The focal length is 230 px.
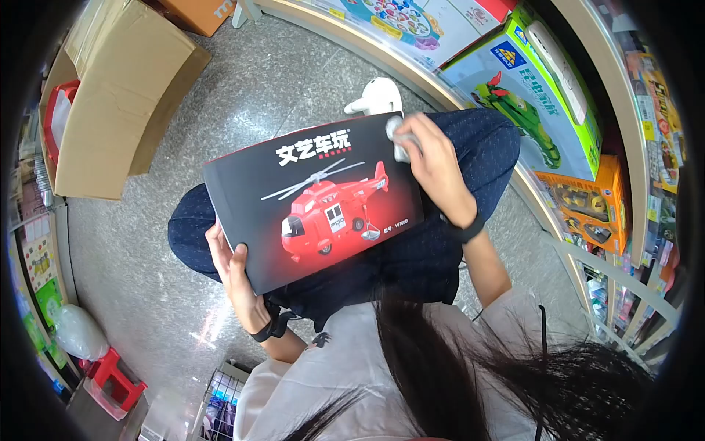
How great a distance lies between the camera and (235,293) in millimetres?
248

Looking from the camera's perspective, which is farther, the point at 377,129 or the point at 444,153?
the point at 377,129

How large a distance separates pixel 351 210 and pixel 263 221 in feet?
0.382

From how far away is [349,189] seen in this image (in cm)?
29.3

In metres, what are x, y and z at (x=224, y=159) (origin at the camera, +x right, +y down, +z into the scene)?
(-0.143, -0.065, 0.220)

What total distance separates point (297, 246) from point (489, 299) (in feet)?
1.038

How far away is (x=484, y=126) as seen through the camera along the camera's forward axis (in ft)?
0.994

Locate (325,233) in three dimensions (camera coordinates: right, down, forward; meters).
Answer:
(-0.032, 0.020, 0.292)

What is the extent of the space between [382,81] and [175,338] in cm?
111.8

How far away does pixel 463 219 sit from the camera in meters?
0.261

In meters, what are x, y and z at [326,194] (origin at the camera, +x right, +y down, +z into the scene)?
(-0.031, -0.029, 0.281)

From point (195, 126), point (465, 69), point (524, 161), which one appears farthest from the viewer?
point (195, 126)

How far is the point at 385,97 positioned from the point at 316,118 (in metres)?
0.174

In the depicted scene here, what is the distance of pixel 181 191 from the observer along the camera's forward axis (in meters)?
0.488

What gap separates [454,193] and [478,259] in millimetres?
111

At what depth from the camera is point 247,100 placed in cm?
45.3

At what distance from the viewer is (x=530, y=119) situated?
268 millimetres

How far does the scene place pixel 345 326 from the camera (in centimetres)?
30.1

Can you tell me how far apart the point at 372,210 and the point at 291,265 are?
0.134 meters

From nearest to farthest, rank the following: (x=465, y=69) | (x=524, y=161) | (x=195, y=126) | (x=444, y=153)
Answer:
1. (x=444, y=153)
2. (x=465, y=69)
3. (x=524, y=161)
4. (x=195, y=126)

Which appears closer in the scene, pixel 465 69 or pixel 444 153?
pixel 444 153

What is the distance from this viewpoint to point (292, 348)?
32.7 cm

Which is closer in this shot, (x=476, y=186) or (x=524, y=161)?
(x=476, y=186)
